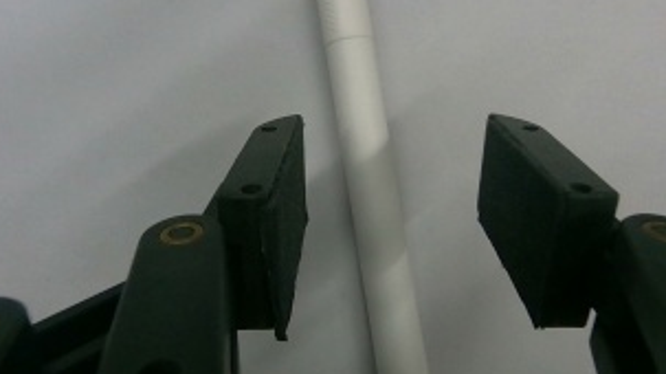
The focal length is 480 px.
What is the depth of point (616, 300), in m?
0.070
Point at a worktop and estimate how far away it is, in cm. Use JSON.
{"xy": [60, 45], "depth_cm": 12.3}
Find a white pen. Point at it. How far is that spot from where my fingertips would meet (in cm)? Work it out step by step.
Where the fingertips would meet: at (403, 184), depth ~ 11.2 cm
White pen: at (368, 185), depth ~ 12.0 cm
Forward = object depth - fingertip depth = 12.0 - 11.2 = 0.8 cm
Right of the fingertips ~ -0.8 cm
Down from the fingertips ~ 0.0 cm
Straight-line distance = sqrt(forward**2 + right**2 + down**2) = sqrt(0.8**2 + (-0.8)**2 + 0.0**2) = 1.1 cm
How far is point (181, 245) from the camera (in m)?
0.070
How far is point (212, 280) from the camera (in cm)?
6.3
